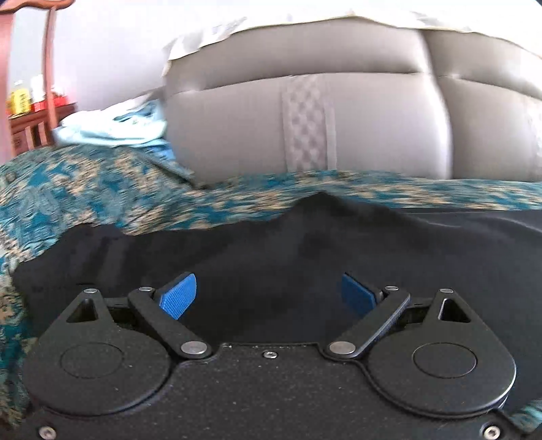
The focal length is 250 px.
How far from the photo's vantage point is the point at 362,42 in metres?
0.459

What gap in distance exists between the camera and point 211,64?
53.3 cm

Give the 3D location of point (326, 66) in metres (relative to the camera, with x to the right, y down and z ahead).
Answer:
(0.128, -0.331, 0.493)

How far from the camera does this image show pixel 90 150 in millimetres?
421

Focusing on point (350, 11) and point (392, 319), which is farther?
point (350, 11)

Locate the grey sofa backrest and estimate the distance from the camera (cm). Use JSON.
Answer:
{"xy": [339, 118], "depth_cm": 46.8}

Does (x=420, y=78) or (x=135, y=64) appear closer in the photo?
(x=420, y=78)

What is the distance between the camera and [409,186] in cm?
36.8

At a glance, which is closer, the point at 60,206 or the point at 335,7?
the point at 60,206

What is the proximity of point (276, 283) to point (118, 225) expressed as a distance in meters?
0.306

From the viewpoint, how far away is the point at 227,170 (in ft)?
1.762

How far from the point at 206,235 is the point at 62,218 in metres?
0.236

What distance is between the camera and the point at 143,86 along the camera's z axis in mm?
845

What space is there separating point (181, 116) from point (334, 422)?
2.073ft

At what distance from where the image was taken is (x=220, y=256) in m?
0.219

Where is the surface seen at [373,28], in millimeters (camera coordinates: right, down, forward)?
(246, -439, 445)

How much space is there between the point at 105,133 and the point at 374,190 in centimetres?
55.0

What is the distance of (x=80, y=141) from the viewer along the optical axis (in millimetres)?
444
